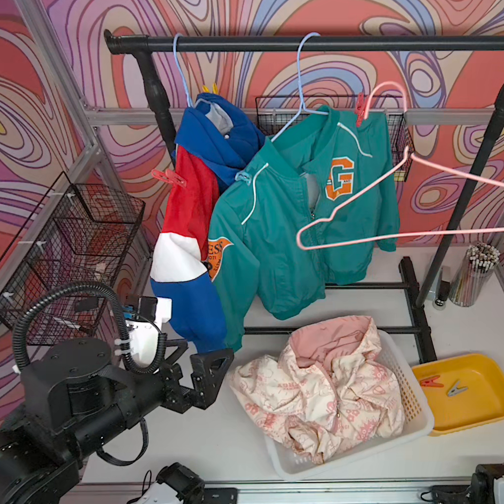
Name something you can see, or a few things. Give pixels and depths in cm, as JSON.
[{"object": "red clothespin on pink jacket", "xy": [431, 381], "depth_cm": 91.8}, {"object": "black clothes rack", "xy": [421, 295], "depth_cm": 99.4}, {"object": "yellow plastic tray", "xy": [460, 392], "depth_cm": 90.7}, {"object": "cup of pencils", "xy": [480, 259], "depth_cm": 94.9}, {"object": "small black bottle", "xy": [444, 291], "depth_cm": 105.5}, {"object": "white perforated plastic basket", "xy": [418, 423], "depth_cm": 79.7}]
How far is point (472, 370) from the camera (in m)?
0.92
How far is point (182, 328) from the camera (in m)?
0.65
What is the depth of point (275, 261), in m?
0.77
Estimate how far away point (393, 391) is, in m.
0.83
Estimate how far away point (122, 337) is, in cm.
41.8
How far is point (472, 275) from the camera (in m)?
0.98
